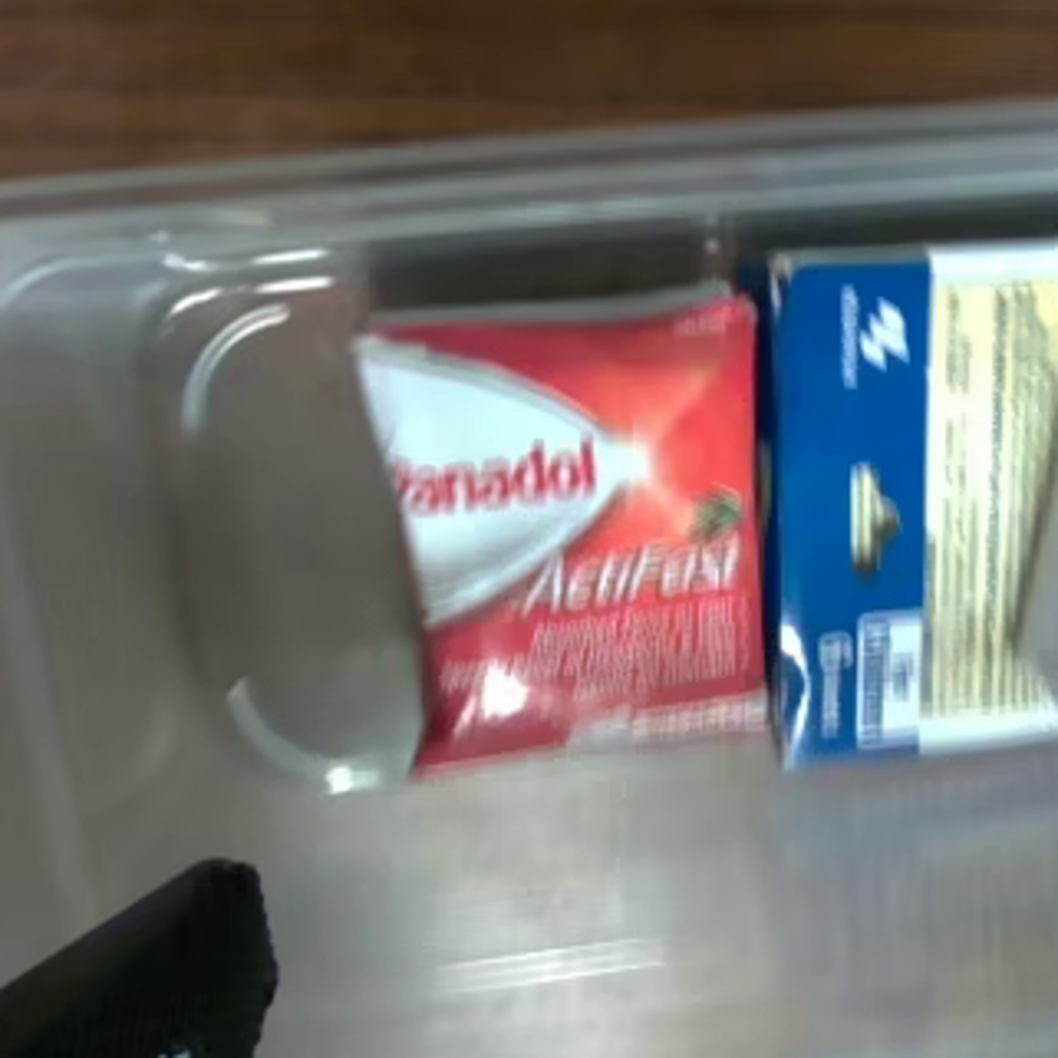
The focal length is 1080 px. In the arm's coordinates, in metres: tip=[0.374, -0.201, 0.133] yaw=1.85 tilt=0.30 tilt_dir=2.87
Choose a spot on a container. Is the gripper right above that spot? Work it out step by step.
Container: at (657, 937)
Going straight down, the gripper lands at: (547, 610)
Offset right in the image ≈ 0.028 m
Offset up in the image ≈ -0.094 m
Image right, in the arm's axes = (cos(yaw), sin(yaw)) = (cos(1.85), sin(1.85)) = (-0.276, 0.961)
Image up, in the arm's axes = (-sin(yaw), cos(yaw)) = (-0.961, -0.276)
Move = offset right · image right + offset up · image up = 0.028 · (-0.276, 0.961) + (-0.094) · (-0.961, -0.276) = (0.083, 0.053) m
Goal = tip + move = (0.374, -0.201) + (0.083, 0.053) = (0.457, -0.148) m
Distance to move = √(0.083² + 0.053²) = 0.098 m
Lined up (within 0.02 m)? 0.098 ≥ 0.02, so no
